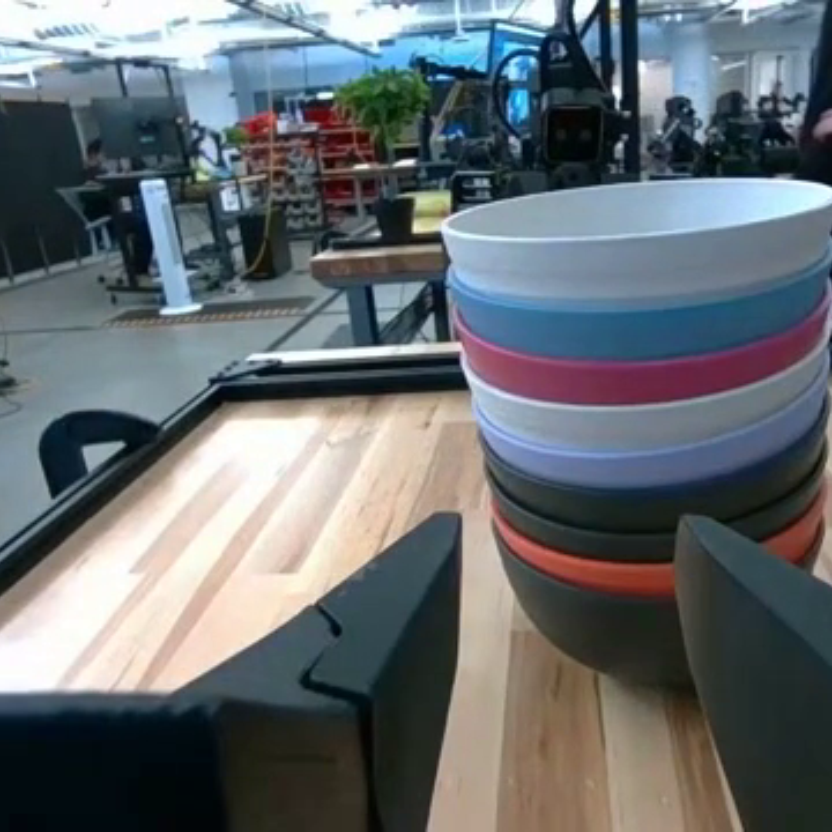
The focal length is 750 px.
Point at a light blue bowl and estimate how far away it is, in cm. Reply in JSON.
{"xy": [541, 327], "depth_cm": 25.2}
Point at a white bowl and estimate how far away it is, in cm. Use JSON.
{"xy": [634, 243], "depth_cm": 23.1}
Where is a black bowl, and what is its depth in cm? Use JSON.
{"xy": [608, 509], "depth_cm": 27.3}
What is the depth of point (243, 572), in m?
0.470
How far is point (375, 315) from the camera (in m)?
2.014
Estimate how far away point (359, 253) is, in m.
1.877
